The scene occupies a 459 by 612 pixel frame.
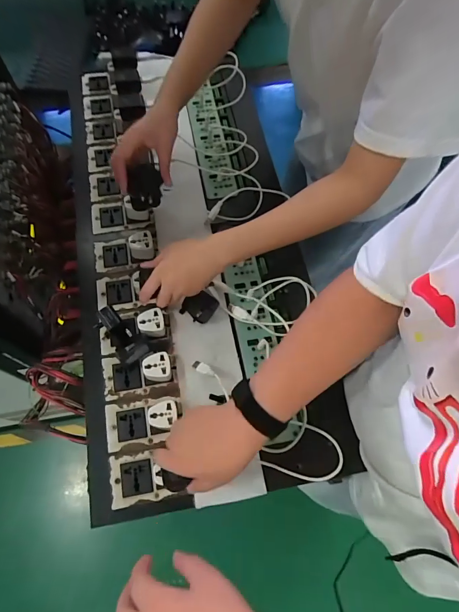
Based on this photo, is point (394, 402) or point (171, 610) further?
point (394, 402)

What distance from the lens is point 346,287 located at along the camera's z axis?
37.6cm

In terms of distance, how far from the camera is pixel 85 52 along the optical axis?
2.917ft

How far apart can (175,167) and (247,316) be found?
30.6 cm

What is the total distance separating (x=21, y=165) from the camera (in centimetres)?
67.1

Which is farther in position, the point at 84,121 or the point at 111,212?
the point at 84,121

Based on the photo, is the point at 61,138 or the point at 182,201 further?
the point at 61,138

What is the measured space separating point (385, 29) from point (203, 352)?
16.22 inches

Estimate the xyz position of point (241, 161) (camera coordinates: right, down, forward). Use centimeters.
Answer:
(2.1, -27.5, 68.1)

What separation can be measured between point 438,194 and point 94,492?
0.49m

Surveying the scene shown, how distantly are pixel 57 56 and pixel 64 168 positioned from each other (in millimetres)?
331

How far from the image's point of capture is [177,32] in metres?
0.90

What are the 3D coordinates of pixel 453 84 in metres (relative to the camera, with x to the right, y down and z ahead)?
(0.210, -0.208, 0.350)

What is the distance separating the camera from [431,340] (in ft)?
0.87

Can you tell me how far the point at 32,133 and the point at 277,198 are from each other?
535 mm

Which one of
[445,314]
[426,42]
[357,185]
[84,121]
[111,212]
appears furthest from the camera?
[84,121]

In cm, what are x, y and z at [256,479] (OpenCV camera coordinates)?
(3.6, 23.4, 46.1)

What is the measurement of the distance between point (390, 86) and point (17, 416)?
1.17 m

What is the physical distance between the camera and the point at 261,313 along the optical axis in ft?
1.87

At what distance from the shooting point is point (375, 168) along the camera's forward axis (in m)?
0.42

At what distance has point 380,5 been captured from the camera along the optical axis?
0.33 metres

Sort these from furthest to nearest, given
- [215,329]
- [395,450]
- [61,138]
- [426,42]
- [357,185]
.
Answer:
1. [61,138]
2. [215,329]
3. [357,185]
4. [395,450]
5. [426,42]

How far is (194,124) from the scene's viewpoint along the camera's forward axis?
743 mm
